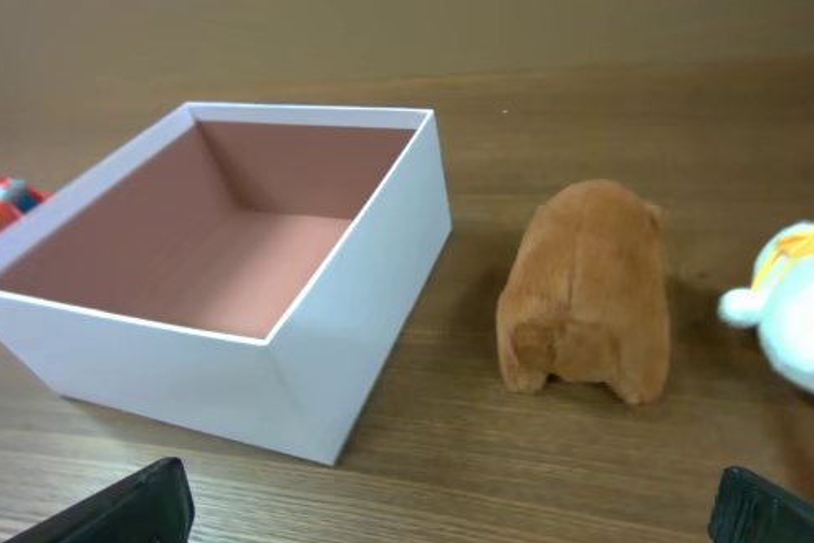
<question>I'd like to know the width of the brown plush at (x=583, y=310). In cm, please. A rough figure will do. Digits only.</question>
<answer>8</answer>
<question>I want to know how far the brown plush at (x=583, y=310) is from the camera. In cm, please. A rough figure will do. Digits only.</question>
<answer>23</answer>
